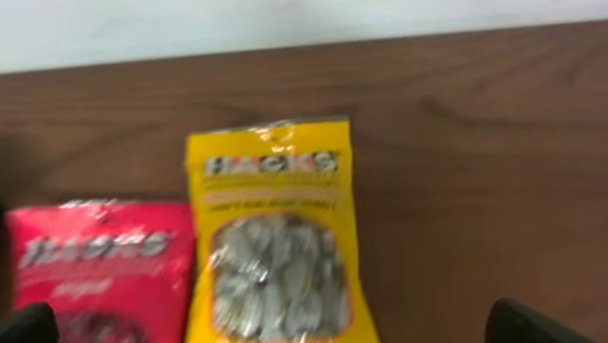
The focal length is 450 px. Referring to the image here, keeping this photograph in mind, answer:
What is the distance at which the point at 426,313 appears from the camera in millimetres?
278

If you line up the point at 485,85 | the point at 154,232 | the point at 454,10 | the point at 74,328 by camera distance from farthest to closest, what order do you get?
the point at 454,10 → the point at 485,85 → the point at 154,232 → the point at 74,328

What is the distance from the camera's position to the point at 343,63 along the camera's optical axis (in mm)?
368

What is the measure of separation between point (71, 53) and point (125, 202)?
179 millimetres

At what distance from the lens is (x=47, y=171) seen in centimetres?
31.1

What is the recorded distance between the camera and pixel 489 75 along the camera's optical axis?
1.206 ft

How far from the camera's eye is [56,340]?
0.093 metres

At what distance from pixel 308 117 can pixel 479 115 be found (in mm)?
131

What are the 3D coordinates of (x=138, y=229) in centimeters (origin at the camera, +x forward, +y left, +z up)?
(27.3, 10.4, -3.6)

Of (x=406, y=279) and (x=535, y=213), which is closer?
(x=406, y=279)

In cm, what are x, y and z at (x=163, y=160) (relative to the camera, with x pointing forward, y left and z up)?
(31.9, 10.2, 0.8)

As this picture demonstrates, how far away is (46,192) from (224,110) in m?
0.141

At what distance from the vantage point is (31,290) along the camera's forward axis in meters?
0.246

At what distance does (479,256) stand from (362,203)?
80mm

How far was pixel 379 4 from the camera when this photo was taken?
15.16 inches

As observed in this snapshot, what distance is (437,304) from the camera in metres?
0.280

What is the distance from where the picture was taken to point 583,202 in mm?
318

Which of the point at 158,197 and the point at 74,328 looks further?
the point at 158,197

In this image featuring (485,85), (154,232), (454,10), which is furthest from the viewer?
(454,10)

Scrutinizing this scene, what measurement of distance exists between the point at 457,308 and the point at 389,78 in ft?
0.586

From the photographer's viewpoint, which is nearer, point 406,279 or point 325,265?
point 325,265

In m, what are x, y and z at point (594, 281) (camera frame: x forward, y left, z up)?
(0.293, -0.179, -0.068)

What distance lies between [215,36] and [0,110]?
18.3cm
